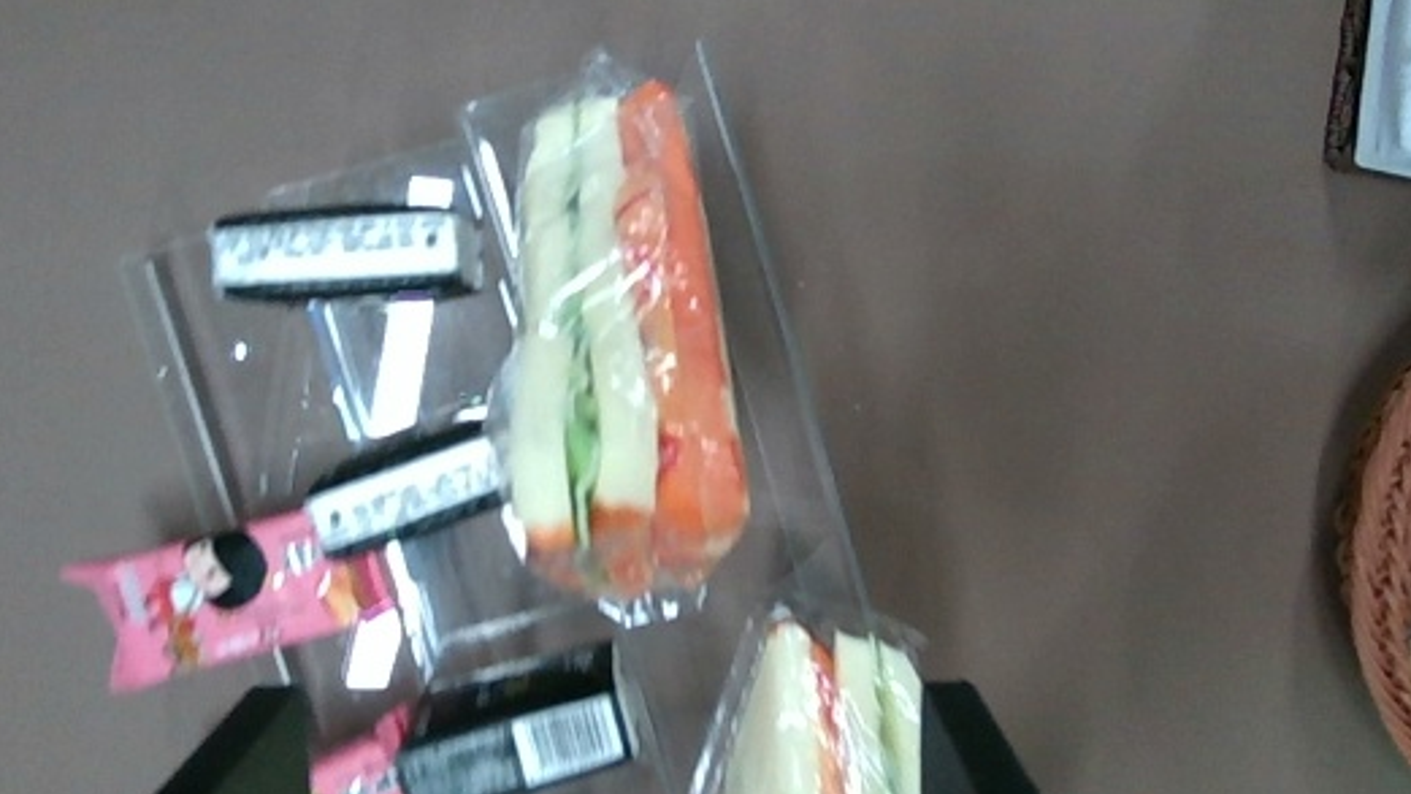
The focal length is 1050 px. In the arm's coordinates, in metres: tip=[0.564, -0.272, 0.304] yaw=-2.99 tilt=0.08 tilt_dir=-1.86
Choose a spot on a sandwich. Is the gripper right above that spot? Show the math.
Sandwich: at (626, 453)
Spot straight below the gripper: (634, 562)
Gap right in the image: about -0.001 m
Gap up in the image: about 0.024 m
Image right, in the arm's axes = (cos(yaw), sin(yaw)) = (cos(-2.99), sin(-2.99)) = (-0.989, -0.151)
Image up, in the arm's axes = (-sin(yaw), cos(yaw)) = (0.151, -0.989)
Move = gap right * image right + gap up * image up = -0.001 * (-0.989, -0.151) + 0.024 * (0.151, -0.989) = (0.005, -0.024) m
Target = tip + move = (0.564, -0.272) + (0.005, -0.024) = (0.569, -0.296) m
Length of the move = sqrt(0.005^2 + (-0.024)^2) = 0.025 m
Lined up (within 0.02 m)? 0.025 >= 0.02, so no
